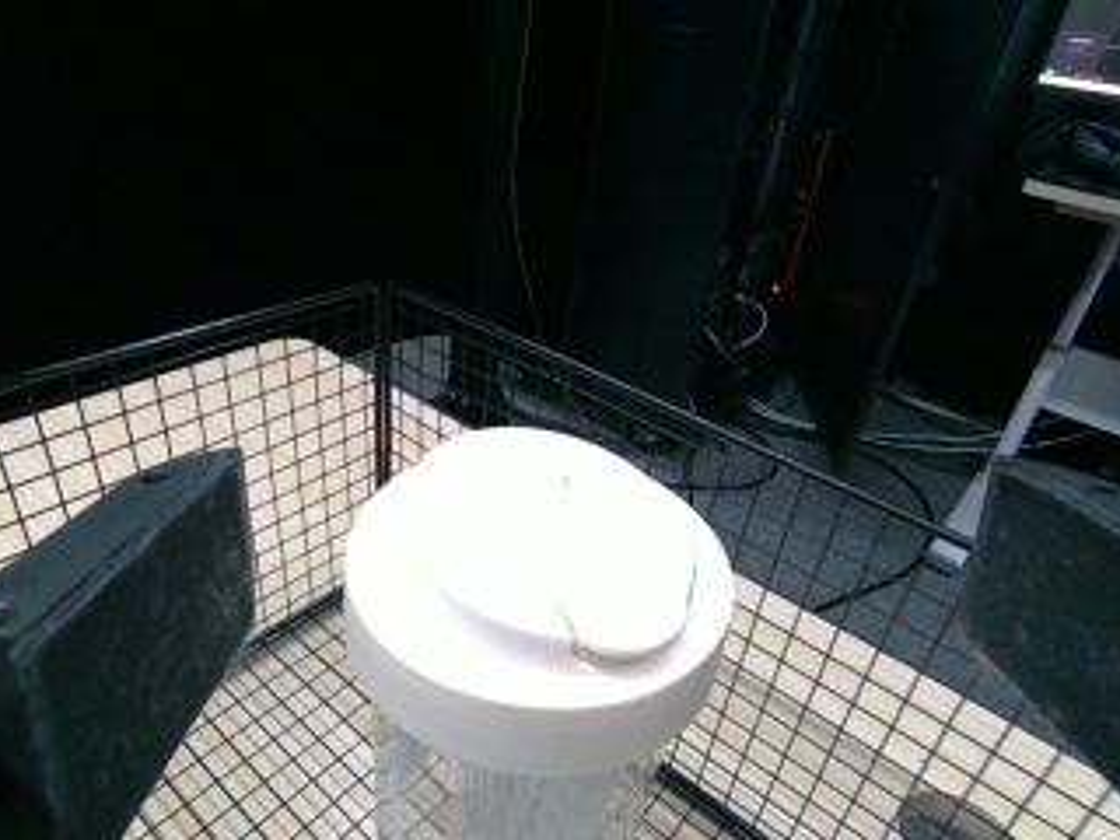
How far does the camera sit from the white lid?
145 mm.
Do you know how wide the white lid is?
78 mm.
